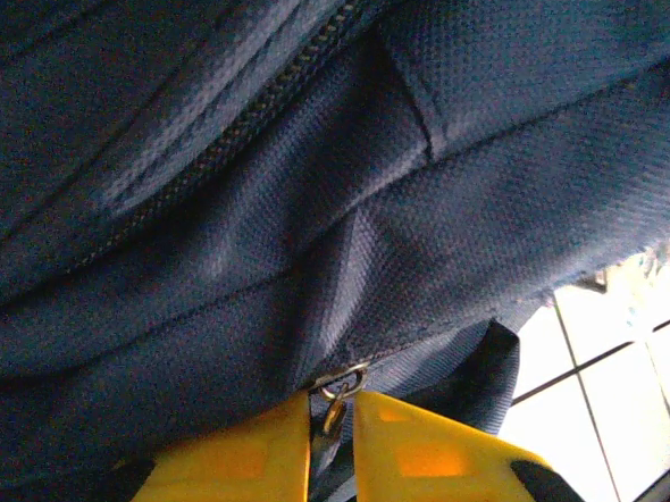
In this image, the depth of the spot at pixel 636,370 is roughly 36 cm.
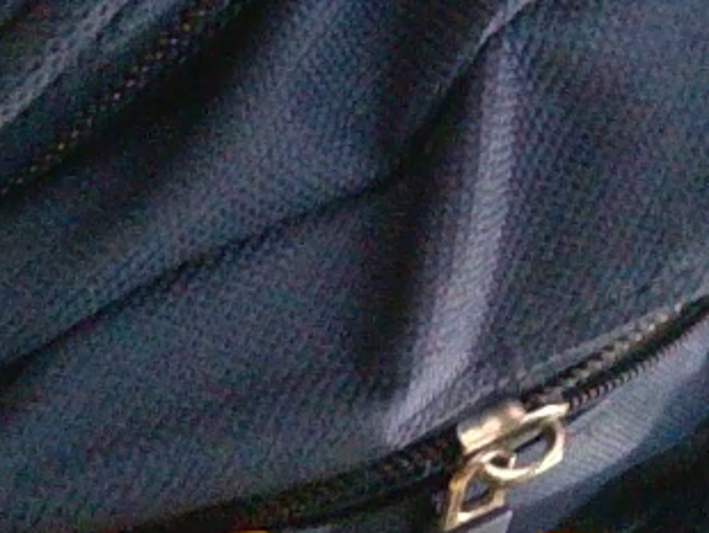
In this image, the depth of the spot at pixel 341,408 is roughly 7 cm.
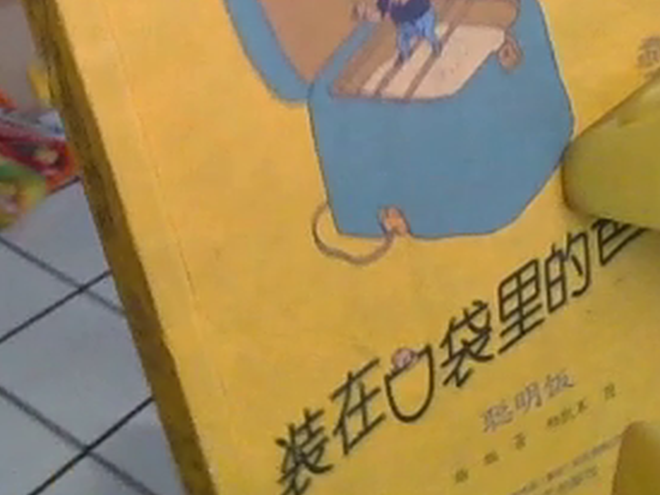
In this image, the depth of the spot at pixel 207,217 is roughly 17 cm.
